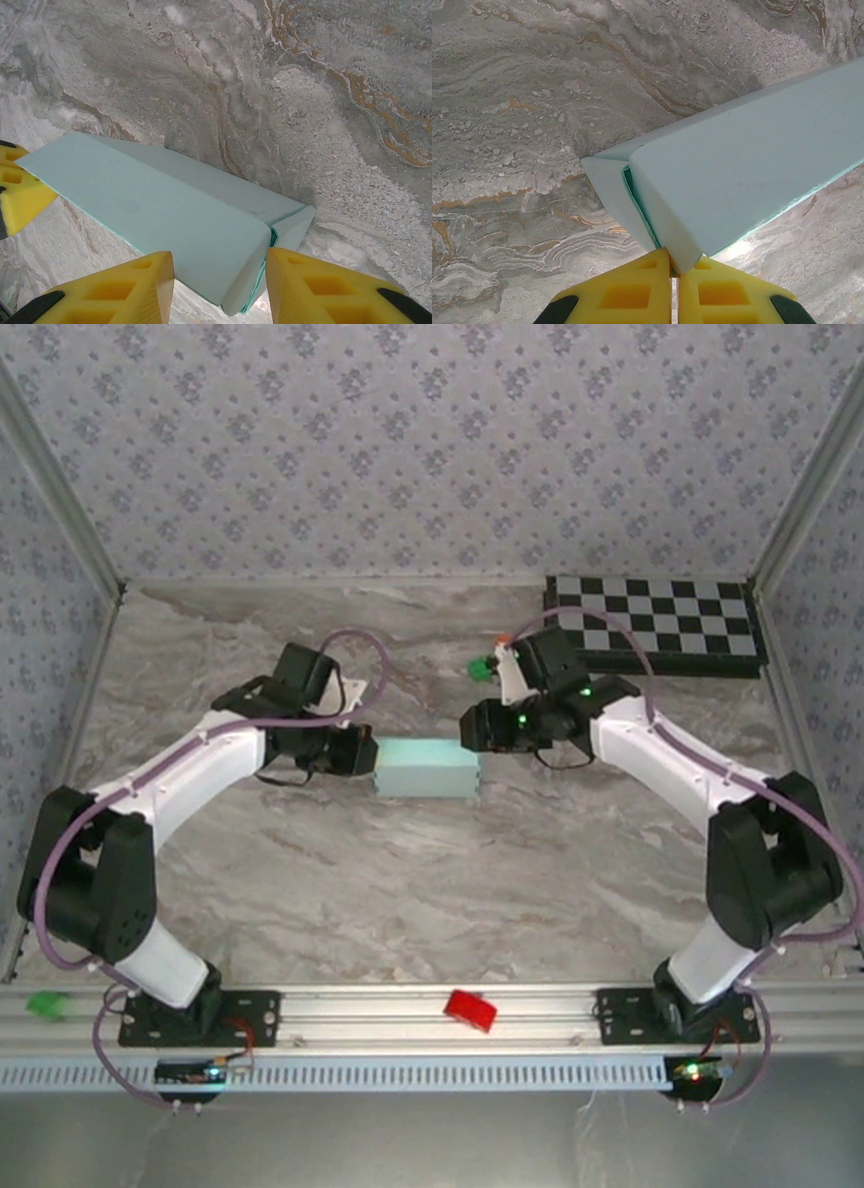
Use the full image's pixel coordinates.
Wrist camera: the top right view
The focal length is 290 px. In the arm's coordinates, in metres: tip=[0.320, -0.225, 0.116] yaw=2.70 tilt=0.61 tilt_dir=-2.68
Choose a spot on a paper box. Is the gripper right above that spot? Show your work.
Paper box: at (761, 167)
Going straight down, the gripper lands at: (612, 218)
Error right in the picture ≈ 0.024 m
Error up in the picture ≈ 0.032 m
Picture right, in the arm's axes = (cos(yaw), sin(yaw)) = (cos(2.70), sin(2.70)) = (-0.904, 0.427)
Picture up, in the arm's axes = (-sin(yaw), cos(yaw)) = (-0.427, -0.904)
Move = error right × picture right + error up × picture up = 0.024 × (-0.904, 0.427) + 0.032 × (-0.427, -0.904) = (-0.035, -0.019) m
Target = tip + move = (0.320, -0.225) + (-0.035, -0.019) = (0.285, -0.244) m
Distance to move = √((-0.035)² + (-0.019)²) = 0.040 m
Lined up (within 0.02 m)? 0.040 ≥ 0.02, so no
